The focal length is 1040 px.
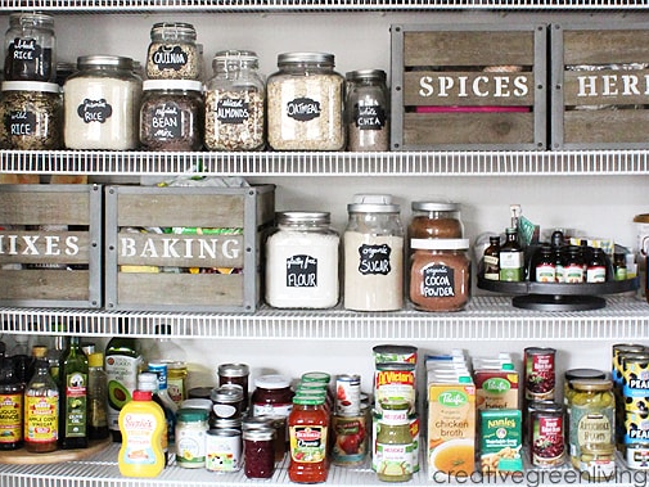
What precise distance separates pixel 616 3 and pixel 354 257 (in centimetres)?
76

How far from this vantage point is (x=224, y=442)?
2192 millimetres

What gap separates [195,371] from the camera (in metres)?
2.48

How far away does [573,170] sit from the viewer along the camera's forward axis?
7.18 feet

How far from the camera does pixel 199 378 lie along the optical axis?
248 cm

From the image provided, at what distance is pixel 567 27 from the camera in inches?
83.8

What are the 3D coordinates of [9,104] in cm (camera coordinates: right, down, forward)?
(-67, -30, 221)

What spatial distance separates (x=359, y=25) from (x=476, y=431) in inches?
37.6

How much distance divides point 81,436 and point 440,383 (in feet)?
2.59

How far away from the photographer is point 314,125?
213cm

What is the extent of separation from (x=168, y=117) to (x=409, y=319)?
0.65 m

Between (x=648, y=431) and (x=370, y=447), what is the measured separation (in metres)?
0.60

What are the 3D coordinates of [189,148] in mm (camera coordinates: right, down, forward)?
(-284, -200, 2181)

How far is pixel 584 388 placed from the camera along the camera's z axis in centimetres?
222

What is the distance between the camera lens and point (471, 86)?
2146 mm

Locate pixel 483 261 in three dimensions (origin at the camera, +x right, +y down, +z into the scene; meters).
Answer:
(0.35, 0.04, 2.31)

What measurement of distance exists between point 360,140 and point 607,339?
2.17 ft

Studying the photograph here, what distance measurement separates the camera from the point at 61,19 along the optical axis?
2.44m
